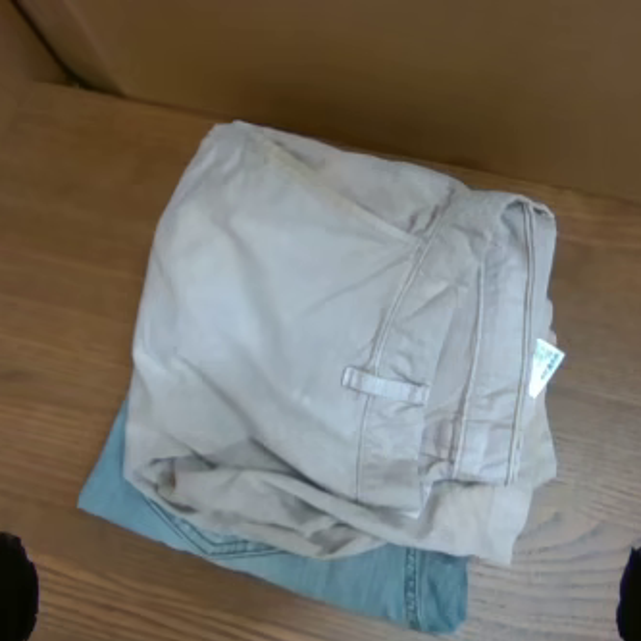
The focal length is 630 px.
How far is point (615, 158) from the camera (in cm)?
44.9
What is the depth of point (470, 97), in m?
0.425
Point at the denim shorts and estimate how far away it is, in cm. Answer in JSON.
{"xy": [285, 563], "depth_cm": 39.9}
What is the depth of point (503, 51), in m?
0.372
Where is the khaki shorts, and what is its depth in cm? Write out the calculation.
Position in the image: (326, 366)
Endpoints: (287, 588), (409, 164)
Size in pixels = sqrt((409 - 287)^2 + (588 - 164)^2) = 441 px
Physical size: about 29.0 cm
Distance = focal length * physical size / size in pixels = 630 * 29.0 / 441 = 41.4 cm
